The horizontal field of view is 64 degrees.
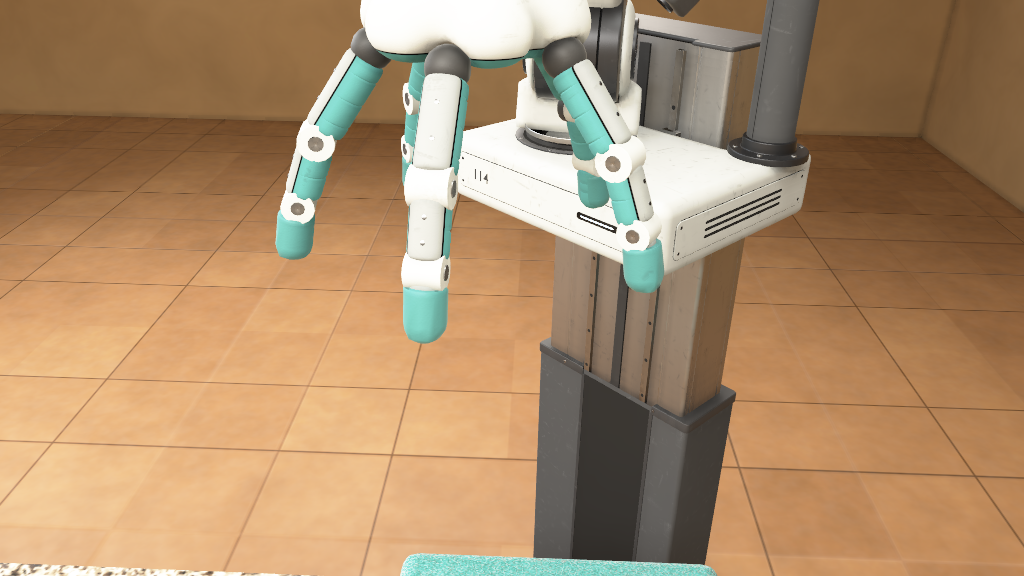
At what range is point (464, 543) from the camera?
2.16 meters

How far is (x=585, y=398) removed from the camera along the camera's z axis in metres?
1.27

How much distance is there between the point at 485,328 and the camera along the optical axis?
10.356 ft

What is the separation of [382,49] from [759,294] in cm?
329.8

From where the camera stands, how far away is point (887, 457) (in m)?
2.50

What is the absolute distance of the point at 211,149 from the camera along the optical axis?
504.0 centimetres

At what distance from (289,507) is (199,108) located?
409.7 cm

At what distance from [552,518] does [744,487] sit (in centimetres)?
112.3

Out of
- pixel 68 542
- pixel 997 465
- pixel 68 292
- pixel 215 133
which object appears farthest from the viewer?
pixel 215 133

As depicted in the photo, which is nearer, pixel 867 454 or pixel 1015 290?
pixel 867 454

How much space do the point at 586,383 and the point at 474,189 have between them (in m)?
0.42

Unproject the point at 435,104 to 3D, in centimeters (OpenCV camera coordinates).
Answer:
(-3.0, -7.3, 32.2)

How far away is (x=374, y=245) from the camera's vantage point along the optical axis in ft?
12.54

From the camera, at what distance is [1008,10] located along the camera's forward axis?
4512 mm

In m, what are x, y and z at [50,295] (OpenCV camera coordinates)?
(-1.894, 0.031, 3.338)

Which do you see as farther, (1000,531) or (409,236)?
(1000,531)

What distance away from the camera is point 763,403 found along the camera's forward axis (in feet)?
9.00

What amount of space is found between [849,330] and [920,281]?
2.111 feet

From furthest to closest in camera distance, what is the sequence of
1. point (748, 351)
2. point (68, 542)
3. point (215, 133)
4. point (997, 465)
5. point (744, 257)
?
point (215, 133)
point (744, 257)
point (748, 351)
point (997, 465)
point (68, 542)

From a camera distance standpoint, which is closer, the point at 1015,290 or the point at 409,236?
the point at 409,236

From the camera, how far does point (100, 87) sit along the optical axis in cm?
554.9

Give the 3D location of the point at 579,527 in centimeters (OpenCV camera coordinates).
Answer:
(11.5, 40.9, 138.9)

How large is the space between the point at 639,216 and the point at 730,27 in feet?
17.38
